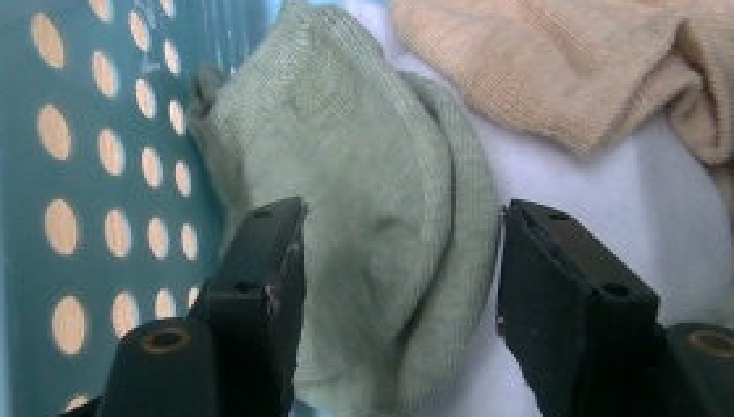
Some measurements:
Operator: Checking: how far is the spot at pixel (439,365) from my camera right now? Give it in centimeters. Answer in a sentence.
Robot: The spot at pixel (439,365) sits 11.1 cm from the camera.
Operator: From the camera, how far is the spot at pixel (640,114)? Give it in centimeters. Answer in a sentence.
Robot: The spot at pixel (640,114) sits 12.4 cm from the camera.
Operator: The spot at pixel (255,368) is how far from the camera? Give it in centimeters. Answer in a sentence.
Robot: Measured from the camera, the spot at pixel (255,368) is 7.2 cm away.
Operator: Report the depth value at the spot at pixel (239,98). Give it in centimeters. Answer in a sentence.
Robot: Measured from the camera, the spot at pixel (239,98) is 13.4 cm away.
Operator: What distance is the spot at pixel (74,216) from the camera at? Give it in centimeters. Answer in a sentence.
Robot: Along the camera's viewing axis, the spot at pixel (74,216) is 9.0 cm out.
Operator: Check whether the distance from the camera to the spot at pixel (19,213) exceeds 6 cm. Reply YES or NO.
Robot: YES.
